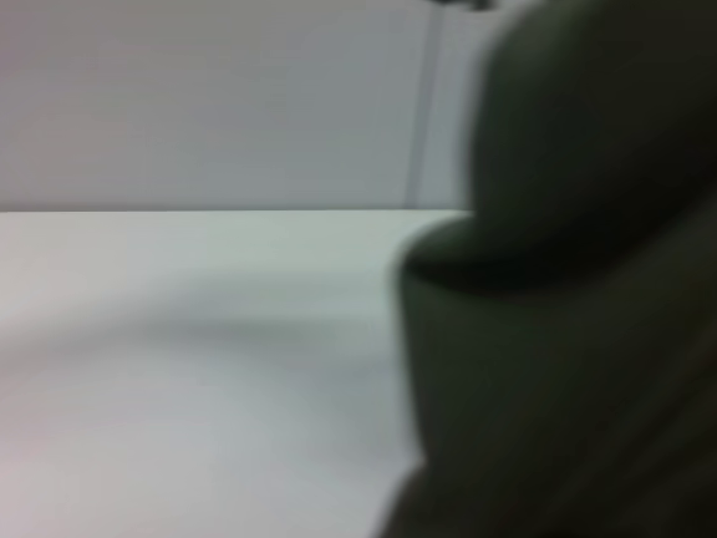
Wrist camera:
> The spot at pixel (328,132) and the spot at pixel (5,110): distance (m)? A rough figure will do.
0.25 meters
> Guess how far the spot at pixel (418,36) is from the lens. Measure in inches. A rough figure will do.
25 inches
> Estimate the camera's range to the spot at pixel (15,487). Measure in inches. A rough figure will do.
13 inches
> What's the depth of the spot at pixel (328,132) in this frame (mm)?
646 millimeters
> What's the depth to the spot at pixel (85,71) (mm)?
582 millimeters
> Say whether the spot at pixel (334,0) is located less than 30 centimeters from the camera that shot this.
Nope
